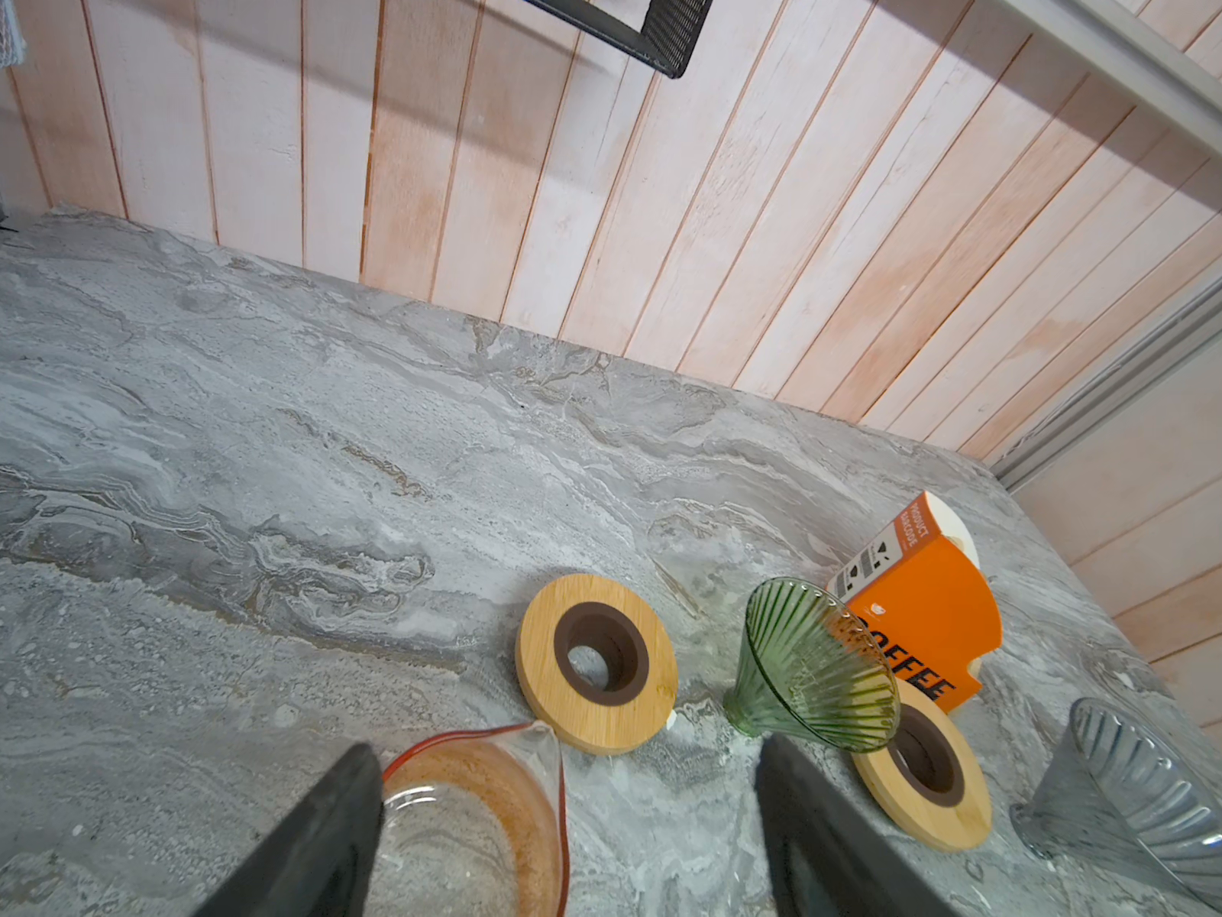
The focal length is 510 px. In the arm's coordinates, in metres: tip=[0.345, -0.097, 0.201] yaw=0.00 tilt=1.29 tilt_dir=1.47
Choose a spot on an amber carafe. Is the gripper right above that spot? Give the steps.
Amber carafe: at (476, 818)
Where the gripper would land: below the picture
Error right in the picture: about 0.021 m
Error up in the picture: about 0.040 m
Picture right, in the arm's axes = (cos(yaw), sin(yaw)) = (cos(0.00), sin(0.00)) = (1.000, 0.000)
Picture up, in the arm's axes = (-sin(yaw), cos(yaw)) = (0.000, 1.000)
Move = error right * picture right + error up * picture up = 0.021 * (1.000, 0.000) + 0.040 * (0.000, 1.000) = (0.021, 0.040) m
Goal = tip + move = (0.345, -0.097) + (0.021, 0.040) = (0.366, -0.057) m
Length of the move = sqrt(0.021^2 + 0.040^2) = 0.045 m
Lined up (within 0.02 m)? 0.045 >= 0.02, so no
